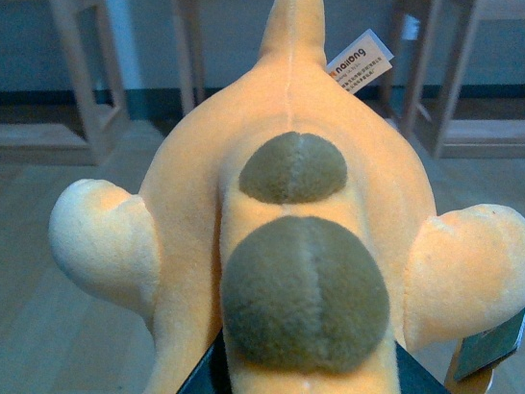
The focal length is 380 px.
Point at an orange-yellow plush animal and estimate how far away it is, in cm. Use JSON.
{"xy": [292, 96], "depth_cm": 12.0}
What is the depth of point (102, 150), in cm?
118.9
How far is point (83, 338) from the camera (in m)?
0.692
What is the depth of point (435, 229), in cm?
12.3
